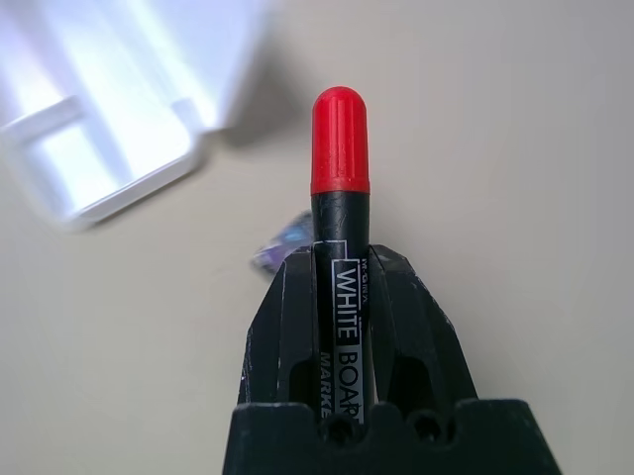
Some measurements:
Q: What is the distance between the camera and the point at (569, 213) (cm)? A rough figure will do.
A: Estimated at 25 cm.
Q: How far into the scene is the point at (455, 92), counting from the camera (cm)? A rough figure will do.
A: About 26 cm.
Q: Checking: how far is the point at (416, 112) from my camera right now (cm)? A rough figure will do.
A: Estimated at 25 cm.
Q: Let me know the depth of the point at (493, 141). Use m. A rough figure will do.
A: About 0.25 m.
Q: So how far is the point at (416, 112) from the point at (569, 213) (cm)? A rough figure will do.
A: approx 12 cm
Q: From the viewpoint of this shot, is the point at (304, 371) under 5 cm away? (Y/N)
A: N
